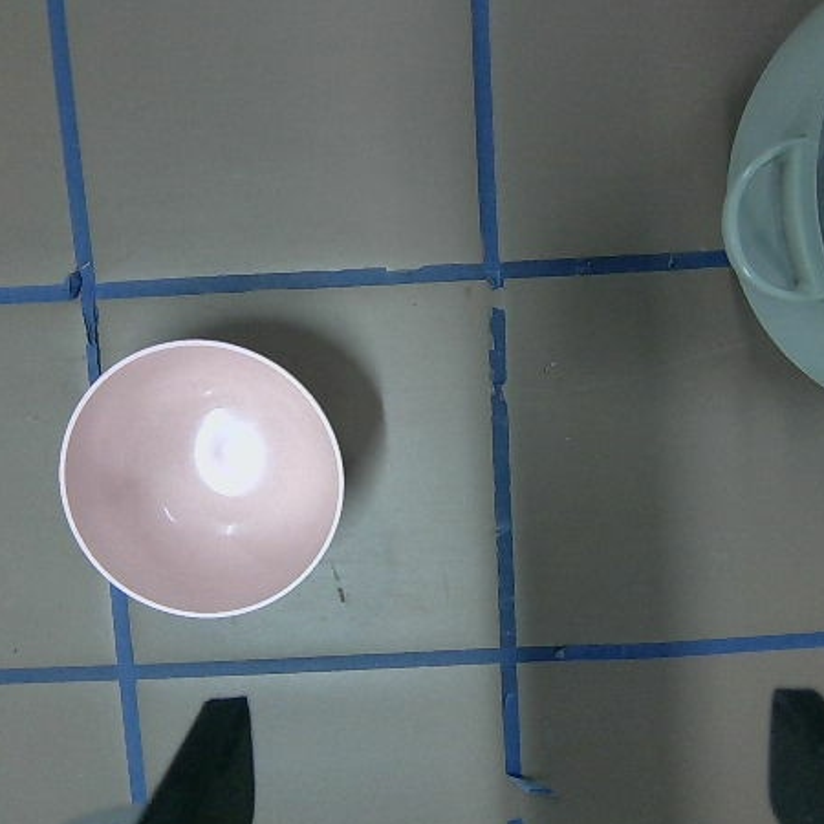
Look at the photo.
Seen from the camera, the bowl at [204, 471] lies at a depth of 19.9 inches.
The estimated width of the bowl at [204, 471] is 5.9 inches.
